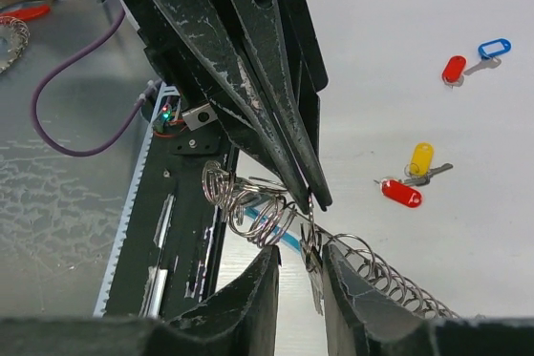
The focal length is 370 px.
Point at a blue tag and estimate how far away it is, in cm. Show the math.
Location: (501, 41)
Opposite edges: (478, 53), (510, 44)
Apparent size = √((510 − 478)² + (53 − 44)²) = 33 px
Physical size ≈ 4.6 cm
Distance = focal length × physical size ÷ apparent size = 370 × 4.6 ÷ 33 = 51.6 cm
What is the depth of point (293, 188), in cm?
14.3
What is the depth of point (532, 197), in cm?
41.8
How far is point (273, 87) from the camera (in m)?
0.139
